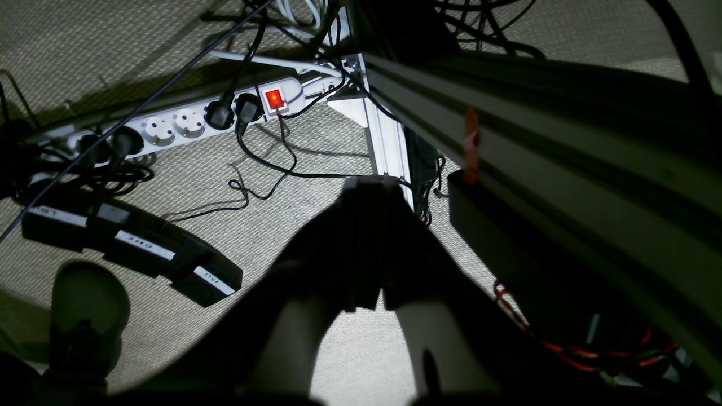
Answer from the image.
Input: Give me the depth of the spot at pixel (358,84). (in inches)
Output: 18.2 inches.
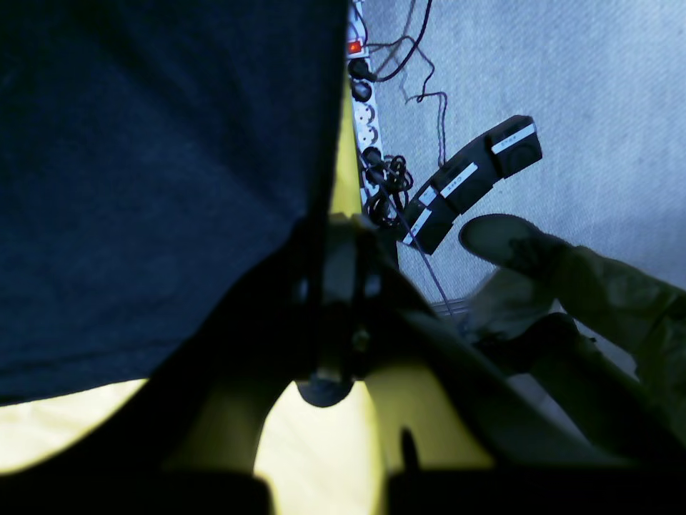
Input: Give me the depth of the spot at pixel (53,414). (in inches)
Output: 7.9 inches.
